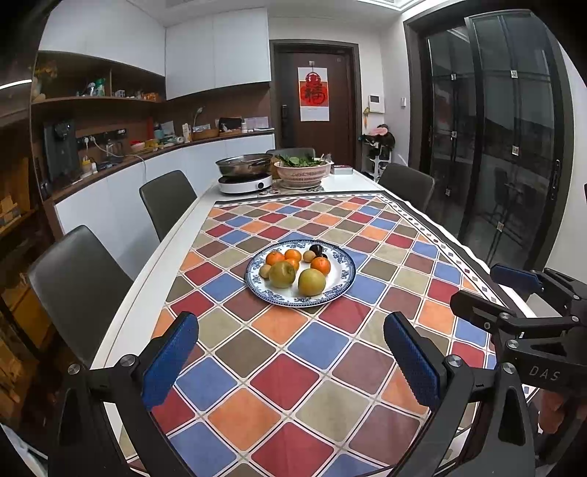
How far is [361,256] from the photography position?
50.0cm

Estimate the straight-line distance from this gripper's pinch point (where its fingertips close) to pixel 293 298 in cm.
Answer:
25.9

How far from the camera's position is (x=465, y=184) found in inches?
50.42

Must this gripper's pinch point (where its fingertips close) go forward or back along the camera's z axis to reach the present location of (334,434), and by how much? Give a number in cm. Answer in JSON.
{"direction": "forward", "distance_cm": 6.0}

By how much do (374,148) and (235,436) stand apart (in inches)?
95.80

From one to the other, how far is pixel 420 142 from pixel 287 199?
5.394 ft

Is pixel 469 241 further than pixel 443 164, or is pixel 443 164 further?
pixel 443 164

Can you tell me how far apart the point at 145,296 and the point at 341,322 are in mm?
398

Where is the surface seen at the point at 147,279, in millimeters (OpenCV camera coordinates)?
(-343, 71, 459)

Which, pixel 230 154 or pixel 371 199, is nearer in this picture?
pixel 371 199

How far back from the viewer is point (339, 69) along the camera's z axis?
1.94 meters

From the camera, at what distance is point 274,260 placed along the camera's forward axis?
0.46m

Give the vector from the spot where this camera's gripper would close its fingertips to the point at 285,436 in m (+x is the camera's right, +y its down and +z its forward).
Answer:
(-0.006, 0.178, 0.062)

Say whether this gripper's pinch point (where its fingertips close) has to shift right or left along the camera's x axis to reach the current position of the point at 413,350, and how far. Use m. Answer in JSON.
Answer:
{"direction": "right", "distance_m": 0.051}

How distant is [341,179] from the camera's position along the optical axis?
112.7 cm

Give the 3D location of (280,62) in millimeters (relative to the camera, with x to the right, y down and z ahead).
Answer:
(-122, -2078, 1863)

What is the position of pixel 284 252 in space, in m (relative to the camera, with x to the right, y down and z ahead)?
(-0.016, 0.008, 0.515)

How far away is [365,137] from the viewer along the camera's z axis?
2106mm

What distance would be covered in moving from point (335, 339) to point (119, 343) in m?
0.38

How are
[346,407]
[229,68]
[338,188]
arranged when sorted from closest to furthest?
1. [346,407]
2. [338,188]
3. [229,68]

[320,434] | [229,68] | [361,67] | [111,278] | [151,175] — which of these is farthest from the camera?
[361,67]

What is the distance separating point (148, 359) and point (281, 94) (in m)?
2.66

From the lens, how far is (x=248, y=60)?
57.98 inches

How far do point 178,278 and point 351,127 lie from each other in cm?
254.6

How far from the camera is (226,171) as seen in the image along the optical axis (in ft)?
3.03

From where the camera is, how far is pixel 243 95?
1871 mm

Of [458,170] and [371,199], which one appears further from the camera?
[458,170]
